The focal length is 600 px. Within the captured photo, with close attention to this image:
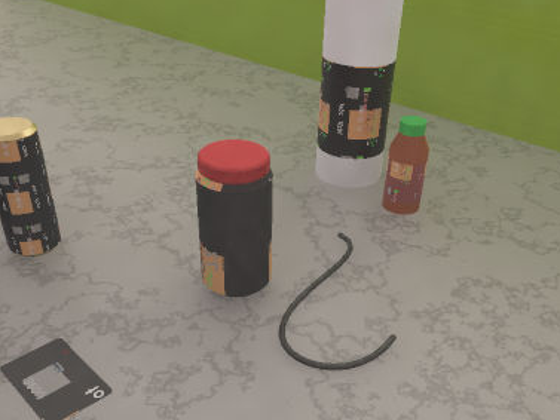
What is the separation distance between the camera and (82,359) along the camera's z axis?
498 mm

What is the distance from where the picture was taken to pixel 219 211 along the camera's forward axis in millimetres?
523

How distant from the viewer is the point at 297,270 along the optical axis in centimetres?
61.5

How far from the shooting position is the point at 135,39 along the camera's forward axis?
1.334 metres

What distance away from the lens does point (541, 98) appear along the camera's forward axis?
0.875 metres

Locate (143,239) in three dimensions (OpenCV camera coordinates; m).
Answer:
(-0.149, 0.033, 0.659)

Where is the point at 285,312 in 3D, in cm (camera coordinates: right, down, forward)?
(0.6, 9.5, 54.9)

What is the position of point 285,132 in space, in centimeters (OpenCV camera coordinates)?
(1.0, -11.6, 92.0)

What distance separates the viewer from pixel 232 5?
119.9 centimetres

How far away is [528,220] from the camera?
71.3 centimetres

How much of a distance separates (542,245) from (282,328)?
1.080 feet

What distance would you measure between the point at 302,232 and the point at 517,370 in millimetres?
277

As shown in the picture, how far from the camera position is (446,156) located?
2.826 ft

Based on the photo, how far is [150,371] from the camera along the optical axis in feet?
1.605
